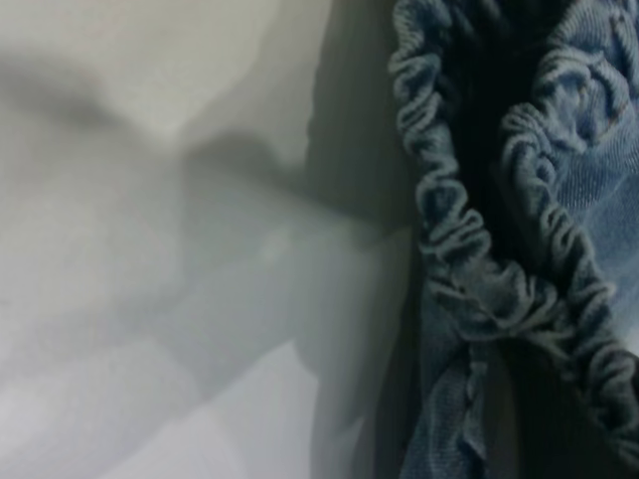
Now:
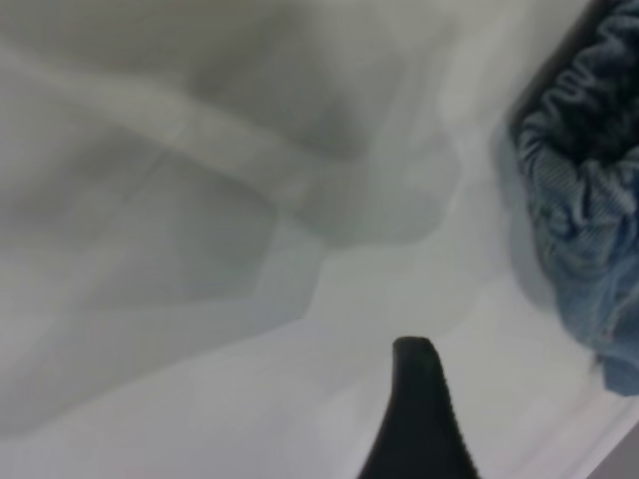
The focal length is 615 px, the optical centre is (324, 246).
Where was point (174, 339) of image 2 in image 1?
out of view
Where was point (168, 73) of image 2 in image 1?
out of view
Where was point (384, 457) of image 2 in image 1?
on the gripper
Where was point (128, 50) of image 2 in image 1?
out of view
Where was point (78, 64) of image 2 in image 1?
out of view
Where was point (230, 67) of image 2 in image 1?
out of view
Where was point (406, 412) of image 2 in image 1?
on the gripper
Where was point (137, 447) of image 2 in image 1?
out of view
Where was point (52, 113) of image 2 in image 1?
out of view
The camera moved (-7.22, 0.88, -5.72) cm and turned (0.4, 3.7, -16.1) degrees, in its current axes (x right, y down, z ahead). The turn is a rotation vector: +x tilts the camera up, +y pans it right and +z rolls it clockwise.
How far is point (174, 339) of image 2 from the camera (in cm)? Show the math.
Match in image 1: out of view, so can't triangulate
Depth: about 11.2 cm
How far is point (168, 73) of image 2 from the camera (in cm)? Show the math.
Match in image 1: out of view, so can't triangulate
Depth: about 8.3 cm
